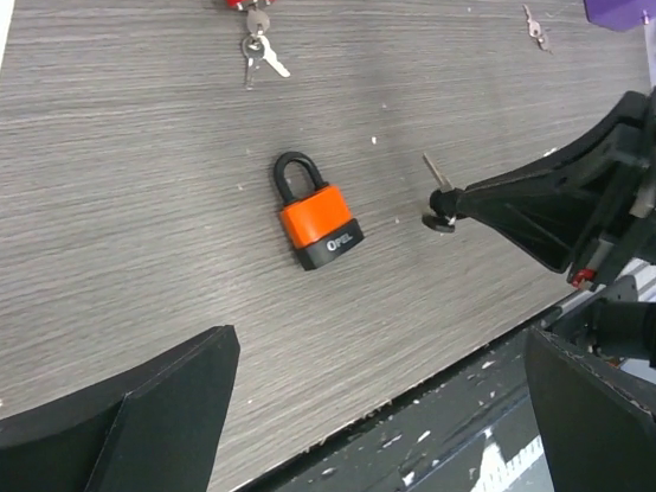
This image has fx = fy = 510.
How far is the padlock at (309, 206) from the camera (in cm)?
33.2
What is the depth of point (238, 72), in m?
0.31
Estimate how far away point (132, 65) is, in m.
0.27
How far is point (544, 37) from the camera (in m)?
0.53
